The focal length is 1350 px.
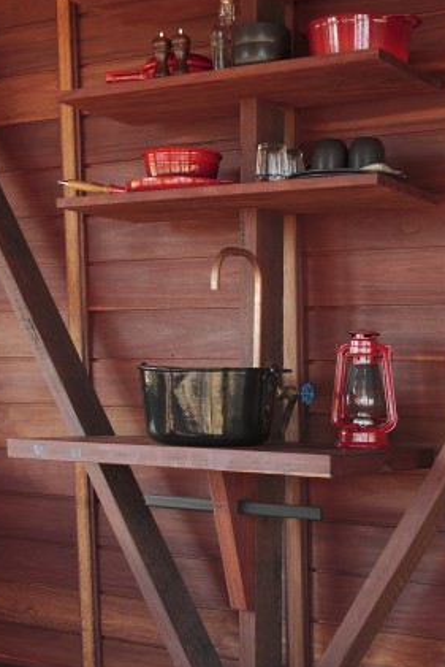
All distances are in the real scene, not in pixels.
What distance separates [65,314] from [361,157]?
115 centimetres

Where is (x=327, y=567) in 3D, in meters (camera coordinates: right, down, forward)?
(0.26, 0.58, 3.38)

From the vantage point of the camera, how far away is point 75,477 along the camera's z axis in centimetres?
383

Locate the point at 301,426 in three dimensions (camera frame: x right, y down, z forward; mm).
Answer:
(196, 232, 3361)

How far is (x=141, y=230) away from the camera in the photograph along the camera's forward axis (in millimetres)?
3677

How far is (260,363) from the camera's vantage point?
3190mm

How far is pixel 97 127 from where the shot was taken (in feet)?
12.3

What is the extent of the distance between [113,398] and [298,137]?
91cm

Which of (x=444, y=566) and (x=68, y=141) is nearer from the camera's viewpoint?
(x=444, y=566)

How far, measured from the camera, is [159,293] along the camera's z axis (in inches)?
144

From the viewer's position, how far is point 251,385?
9.75ft

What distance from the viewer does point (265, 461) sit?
2849 millimetres

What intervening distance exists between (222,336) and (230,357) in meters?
0.06

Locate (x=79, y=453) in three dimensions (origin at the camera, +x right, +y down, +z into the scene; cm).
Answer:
(-34, 28, 318)

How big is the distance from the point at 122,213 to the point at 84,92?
0.33 metres

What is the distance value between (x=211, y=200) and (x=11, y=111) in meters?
1.04

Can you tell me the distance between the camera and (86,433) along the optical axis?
3.51 metres

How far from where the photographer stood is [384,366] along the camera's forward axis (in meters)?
3.05

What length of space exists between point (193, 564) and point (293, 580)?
0.35 meters
